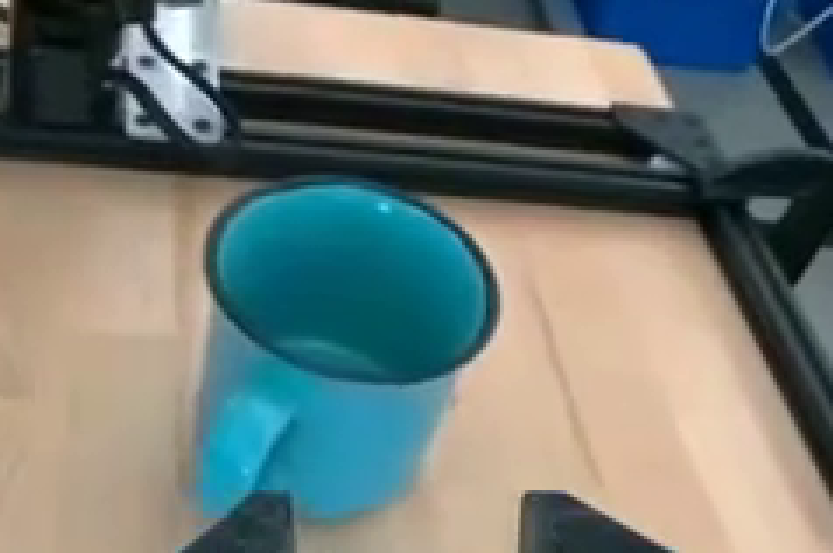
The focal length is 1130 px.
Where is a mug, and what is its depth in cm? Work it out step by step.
Pixel: (351, 281)
Endpoints: (339, 517), (358, 185)
Apparent size = √((358 - 339)² + (517 - 185)²) = 333 px
Actual size ≈ 13.3 cm
Distance from the camera = focal length · actual size / apparent size = 1130 · 13.3 / 333 = 45.1 cm
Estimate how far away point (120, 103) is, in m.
0.59
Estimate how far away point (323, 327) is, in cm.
48.4
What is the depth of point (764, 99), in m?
2.58
